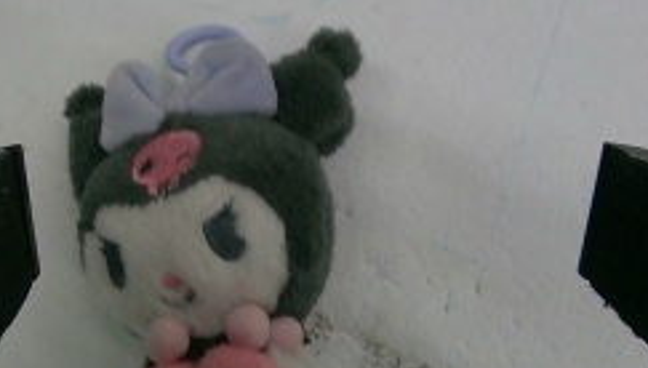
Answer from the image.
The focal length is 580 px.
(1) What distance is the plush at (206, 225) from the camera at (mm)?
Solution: 124
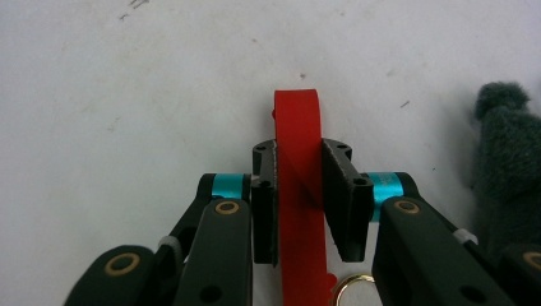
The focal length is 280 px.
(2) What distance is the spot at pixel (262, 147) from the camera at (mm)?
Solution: 90
